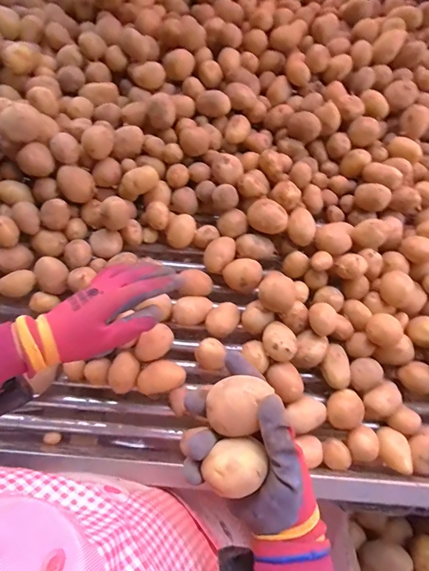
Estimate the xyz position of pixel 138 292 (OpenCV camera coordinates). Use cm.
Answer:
(-7.9, 0.7, 36.8)

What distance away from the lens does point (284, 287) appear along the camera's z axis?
1.537ft

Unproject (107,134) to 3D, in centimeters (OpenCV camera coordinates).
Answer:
(-16.5, -23.3, 54.2)

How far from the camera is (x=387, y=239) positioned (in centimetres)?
54.1

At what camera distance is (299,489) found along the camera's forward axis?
278mm

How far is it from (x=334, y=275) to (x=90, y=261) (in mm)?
370

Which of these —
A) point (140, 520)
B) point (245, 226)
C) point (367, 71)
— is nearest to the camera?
point (140, 520)

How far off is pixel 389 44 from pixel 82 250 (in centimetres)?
63.2

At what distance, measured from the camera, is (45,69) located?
0.598 metres

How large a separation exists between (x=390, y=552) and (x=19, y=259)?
2.286 feet

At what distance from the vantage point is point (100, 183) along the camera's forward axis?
1.790 feet

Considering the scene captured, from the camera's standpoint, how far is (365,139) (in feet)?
1.953

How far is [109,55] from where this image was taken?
0.610m

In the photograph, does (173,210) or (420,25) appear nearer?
(173,210)

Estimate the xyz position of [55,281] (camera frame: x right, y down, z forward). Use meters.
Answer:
(-0.229, -0.006, 0.505)

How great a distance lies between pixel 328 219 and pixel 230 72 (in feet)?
1.025

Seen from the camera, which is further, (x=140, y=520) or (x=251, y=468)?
(x=140, y=520)

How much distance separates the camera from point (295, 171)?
561 millimetres

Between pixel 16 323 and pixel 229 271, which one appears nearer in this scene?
pixel 16 323

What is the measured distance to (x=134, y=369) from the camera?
48.1 cm

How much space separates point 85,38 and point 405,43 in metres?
0.549

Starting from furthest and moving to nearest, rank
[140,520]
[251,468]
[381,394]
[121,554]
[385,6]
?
1. [385,6]
2. [381,394]
3. [140,520]
4. [251,468]
5. [121,554]

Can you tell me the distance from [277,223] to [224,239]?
0.269 ft
